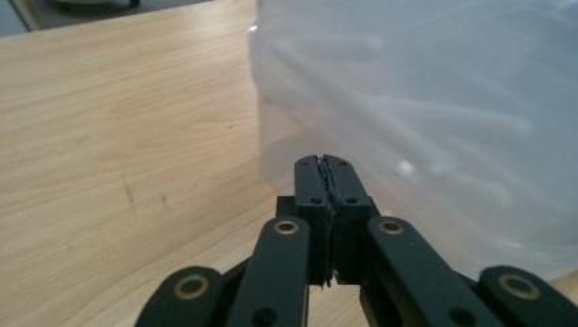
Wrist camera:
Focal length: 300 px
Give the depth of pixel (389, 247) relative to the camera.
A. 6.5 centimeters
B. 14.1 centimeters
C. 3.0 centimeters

A

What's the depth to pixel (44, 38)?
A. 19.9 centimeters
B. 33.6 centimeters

B

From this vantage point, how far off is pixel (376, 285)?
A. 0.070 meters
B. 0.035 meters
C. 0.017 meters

A

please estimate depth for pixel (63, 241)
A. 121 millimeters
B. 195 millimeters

B

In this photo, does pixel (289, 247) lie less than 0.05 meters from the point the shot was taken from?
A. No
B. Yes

A

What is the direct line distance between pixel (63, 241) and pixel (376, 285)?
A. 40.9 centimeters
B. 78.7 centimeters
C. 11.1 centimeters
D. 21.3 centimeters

D

